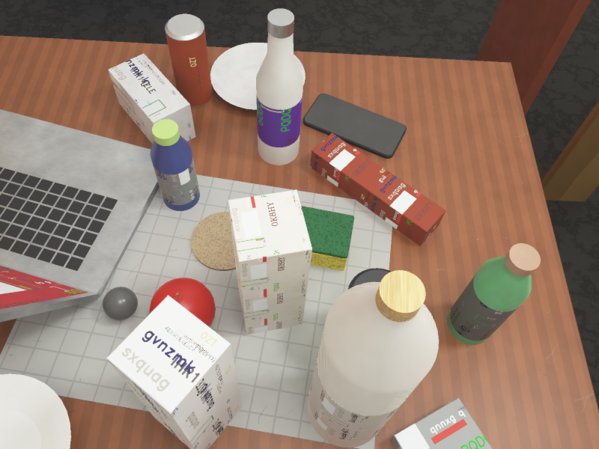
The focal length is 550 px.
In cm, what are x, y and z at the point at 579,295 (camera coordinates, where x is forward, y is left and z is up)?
(175.6, -89.4, -22.9)

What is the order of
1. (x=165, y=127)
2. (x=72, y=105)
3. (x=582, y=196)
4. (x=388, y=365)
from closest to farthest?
(x=388, y=365) < (x=165, y=127) < (x=72, y=105) < (x=582, y=196)

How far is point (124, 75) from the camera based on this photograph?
2.555 feet

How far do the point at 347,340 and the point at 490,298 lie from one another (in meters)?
0.236

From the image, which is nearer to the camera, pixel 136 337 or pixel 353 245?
pixel 136 337

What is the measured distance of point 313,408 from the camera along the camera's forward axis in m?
0.561

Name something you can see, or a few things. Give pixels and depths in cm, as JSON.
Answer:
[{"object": "box", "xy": [150, 96], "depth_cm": 75.9}, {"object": "bottle", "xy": [174, 167], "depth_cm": 66.4}, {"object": "ball", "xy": [120, 303], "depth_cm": 63.2}]

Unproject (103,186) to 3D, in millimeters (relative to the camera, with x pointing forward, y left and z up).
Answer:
(746, 266, 51)

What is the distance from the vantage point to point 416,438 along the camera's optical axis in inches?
22.81

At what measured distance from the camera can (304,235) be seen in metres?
0.513

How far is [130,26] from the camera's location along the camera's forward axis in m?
2.325

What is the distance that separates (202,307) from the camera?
61.1 cm

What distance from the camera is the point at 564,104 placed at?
220.0 cm

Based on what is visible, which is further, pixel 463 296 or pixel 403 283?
pixel 463 296

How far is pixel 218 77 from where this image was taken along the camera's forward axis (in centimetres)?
86.0

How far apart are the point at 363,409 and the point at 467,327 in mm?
234

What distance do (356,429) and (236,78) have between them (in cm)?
57.9

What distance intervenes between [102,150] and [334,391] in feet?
1.671
